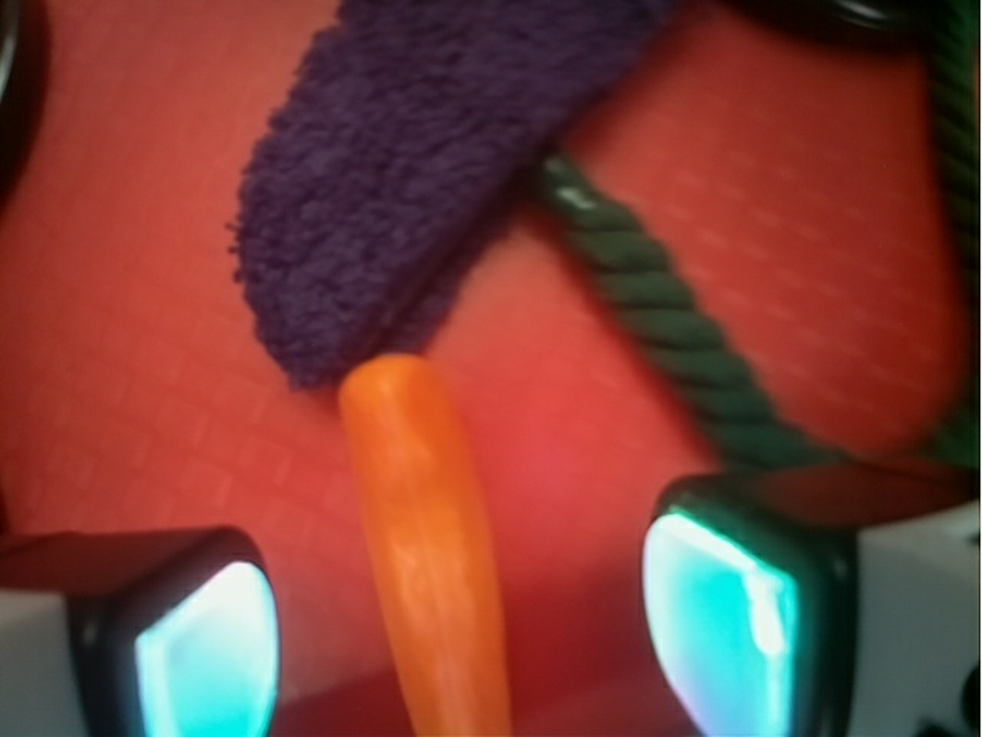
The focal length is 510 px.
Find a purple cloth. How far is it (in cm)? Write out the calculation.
Pixel: (416, 171)
Opposite edges: (304, 57), (497, 202)
Size in pixels = sqrt((497 - 304)^2 + (202 - 57)^2) = 241 px
Real size: about 3.7 cm
Distance = focal length * real size / size in pixels = 510 * 3.7 / 241 = 7.8 cm
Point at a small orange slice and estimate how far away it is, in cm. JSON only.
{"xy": [431, 555], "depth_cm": 6.8}
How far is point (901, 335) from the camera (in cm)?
9.1
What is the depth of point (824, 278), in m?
0.091
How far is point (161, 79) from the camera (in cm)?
8.8
